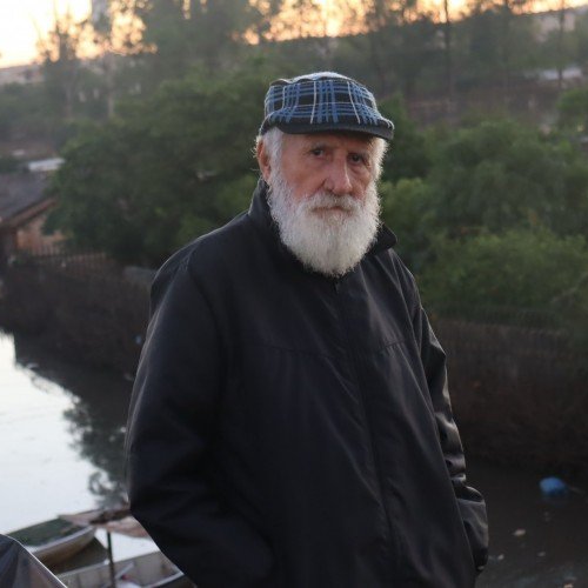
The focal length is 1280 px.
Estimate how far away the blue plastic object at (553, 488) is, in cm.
1582.8
